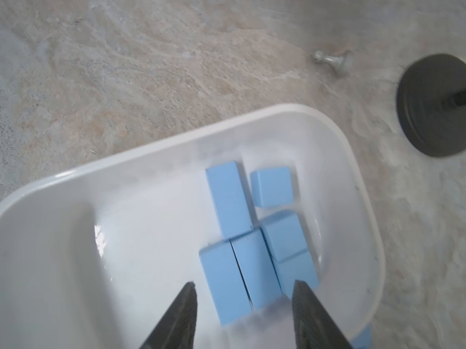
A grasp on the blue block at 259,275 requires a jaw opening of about 1.1 inches.
